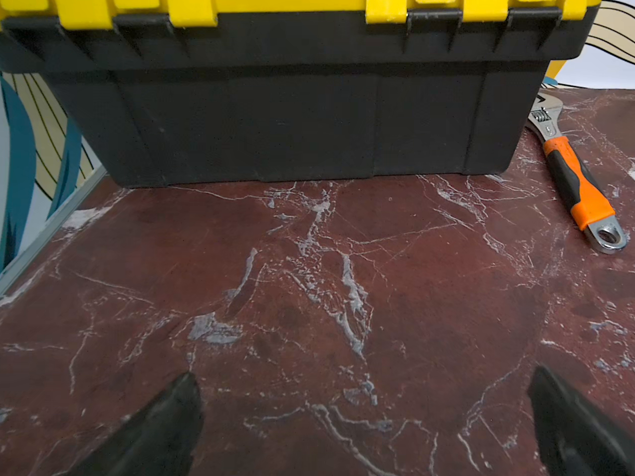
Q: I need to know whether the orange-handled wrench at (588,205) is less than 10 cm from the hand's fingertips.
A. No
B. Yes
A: A. No
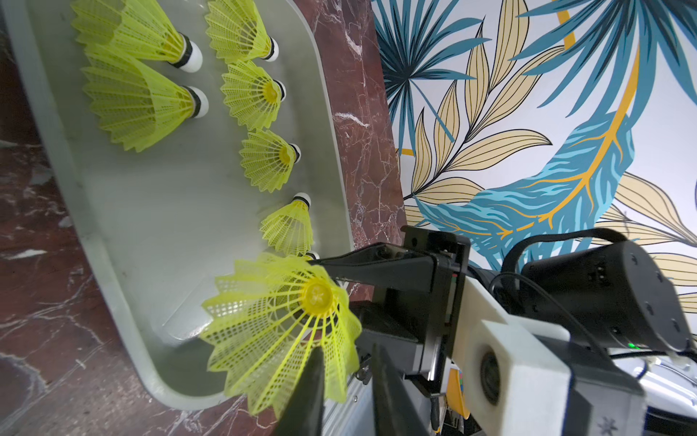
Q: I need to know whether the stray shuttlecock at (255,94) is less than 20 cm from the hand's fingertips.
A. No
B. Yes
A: A. No
